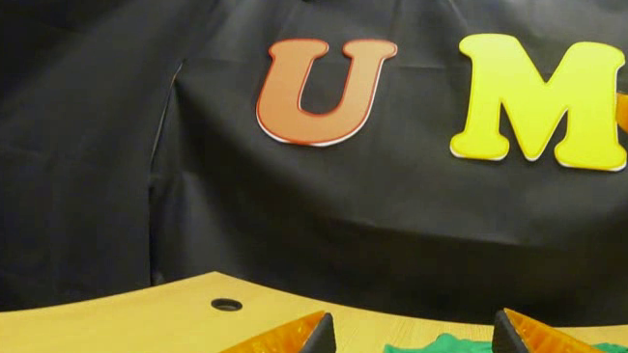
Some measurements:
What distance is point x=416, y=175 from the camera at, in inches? 18.5 inches
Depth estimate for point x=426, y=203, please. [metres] 0.456 metres
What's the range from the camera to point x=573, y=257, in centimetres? 33.5 centimetres
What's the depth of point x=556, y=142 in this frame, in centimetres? 38.1 centimetres
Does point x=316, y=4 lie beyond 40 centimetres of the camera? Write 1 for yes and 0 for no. 1
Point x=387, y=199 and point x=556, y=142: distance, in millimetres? 301 millimetres
